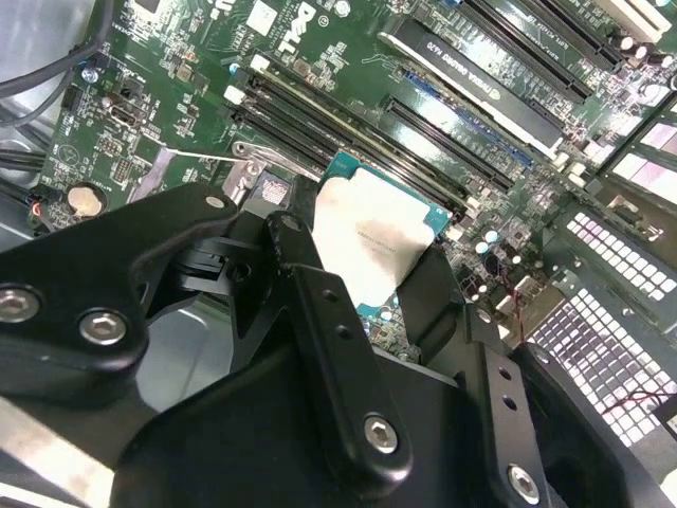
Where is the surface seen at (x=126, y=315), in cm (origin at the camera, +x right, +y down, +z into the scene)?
(-3.2, 1.0, 6.4)

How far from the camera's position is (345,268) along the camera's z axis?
15.0 cm

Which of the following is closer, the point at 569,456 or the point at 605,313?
the point at 569,456

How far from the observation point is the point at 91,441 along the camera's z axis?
5.5 centimetres

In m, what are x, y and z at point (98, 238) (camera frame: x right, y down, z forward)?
(-0.043, -0.002, 0.075)

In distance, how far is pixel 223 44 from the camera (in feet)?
0.733

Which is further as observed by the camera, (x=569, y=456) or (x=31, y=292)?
(x=569, y=456)

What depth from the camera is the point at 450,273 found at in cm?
13.8

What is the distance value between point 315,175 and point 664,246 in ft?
0.600

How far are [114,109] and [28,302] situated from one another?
20.2 cm

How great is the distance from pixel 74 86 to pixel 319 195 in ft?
0.607

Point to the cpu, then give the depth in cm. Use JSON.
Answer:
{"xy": [372, 238], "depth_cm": 14.5}

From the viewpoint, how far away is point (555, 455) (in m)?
0.097

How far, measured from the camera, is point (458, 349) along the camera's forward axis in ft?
0.357

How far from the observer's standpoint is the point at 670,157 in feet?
0.718

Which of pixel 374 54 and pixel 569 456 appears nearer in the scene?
pixel 569 456

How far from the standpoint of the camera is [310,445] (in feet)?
0.209

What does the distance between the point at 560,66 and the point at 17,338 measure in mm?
256
